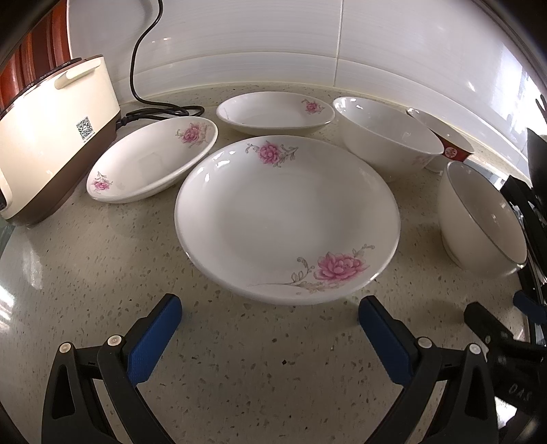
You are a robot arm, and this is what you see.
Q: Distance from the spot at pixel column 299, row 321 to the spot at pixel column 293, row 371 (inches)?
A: 1.1in.
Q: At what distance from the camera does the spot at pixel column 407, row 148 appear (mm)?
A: 117mm.
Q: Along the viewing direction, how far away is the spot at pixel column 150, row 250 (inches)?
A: 5.3in.
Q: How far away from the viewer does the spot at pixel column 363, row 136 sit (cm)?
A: 13.4cm.
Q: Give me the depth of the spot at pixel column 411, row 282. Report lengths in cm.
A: 11.9cm.
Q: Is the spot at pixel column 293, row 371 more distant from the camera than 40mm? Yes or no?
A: Yes.
